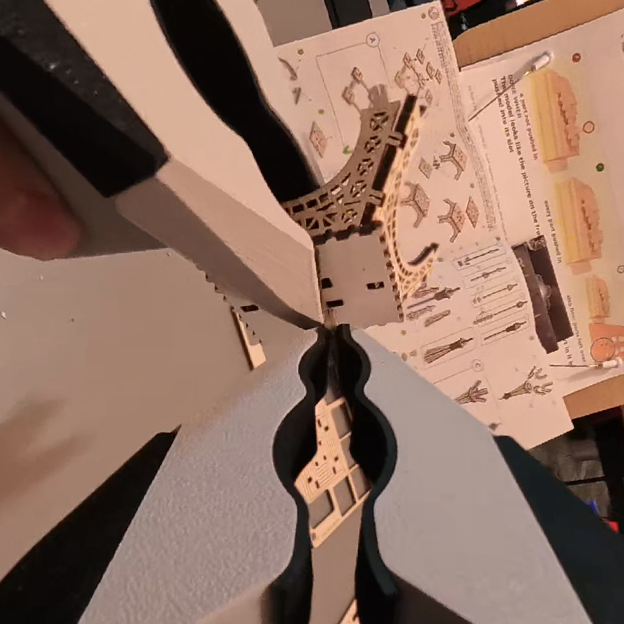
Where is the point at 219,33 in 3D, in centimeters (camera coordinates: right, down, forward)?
(-1.8, -5.6, 12.0)

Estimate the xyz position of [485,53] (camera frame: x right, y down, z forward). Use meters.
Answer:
(0.140, -0.201, 0.456)

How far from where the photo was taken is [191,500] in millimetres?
79

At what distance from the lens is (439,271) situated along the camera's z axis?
42.4 cm

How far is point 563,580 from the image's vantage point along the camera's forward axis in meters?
0.06

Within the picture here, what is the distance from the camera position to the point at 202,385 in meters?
0.30

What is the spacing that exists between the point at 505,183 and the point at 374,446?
0.41 meters

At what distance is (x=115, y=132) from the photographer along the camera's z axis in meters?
0.08

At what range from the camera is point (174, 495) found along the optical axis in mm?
80

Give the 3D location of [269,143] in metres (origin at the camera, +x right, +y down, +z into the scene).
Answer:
(-0.009, -0.037, 0.131)

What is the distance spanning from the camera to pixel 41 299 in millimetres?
240

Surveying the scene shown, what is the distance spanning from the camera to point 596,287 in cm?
46.3

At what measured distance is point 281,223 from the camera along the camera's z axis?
0.12m
